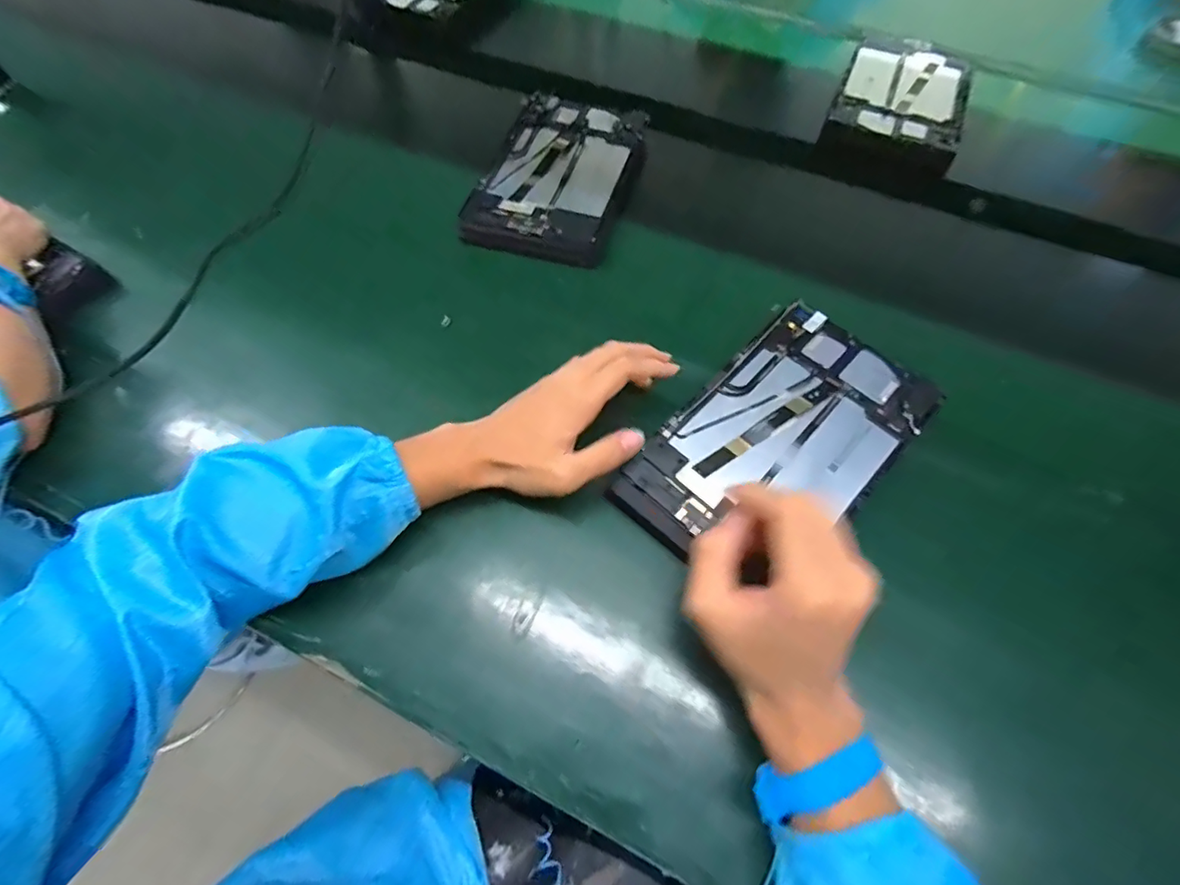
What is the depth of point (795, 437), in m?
0.42
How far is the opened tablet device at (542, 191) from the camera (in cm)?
59.8
